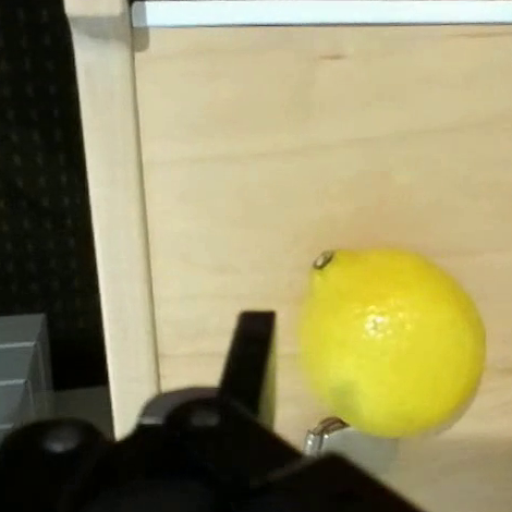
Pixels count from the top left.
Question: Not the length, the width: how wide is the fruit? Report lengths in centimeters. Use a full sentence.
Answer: The span of the fruit from edge to edge is 7.3 centimetres.

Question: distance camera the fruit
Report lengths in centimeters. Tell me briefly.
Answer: The scene depth at the fruit is 29.1 centimetres.

